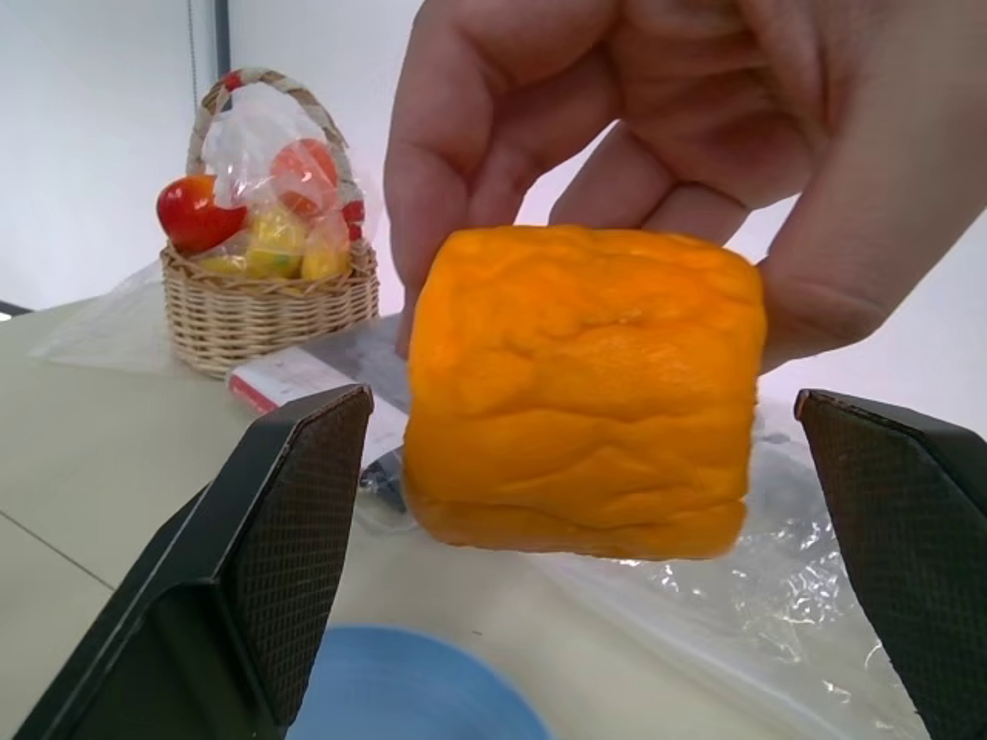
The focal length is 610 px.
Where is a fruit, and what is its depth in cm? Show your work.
Pixel: (585, 389)
Endpoints: (408, 377), (754, 404)
Span in pixels = sqrt((754 - 408)^2 + (404 - 377)^2) = 347 px
Physical span ≈ 5.4 cm
Distance from the camera = focal length * physical span / span in pixels = 610 * 5.4 / 347 = 9.5 cm
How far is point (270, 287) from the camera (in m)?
0.483
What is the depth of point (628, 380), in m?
0.090
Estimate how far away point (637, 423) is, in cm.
9.1
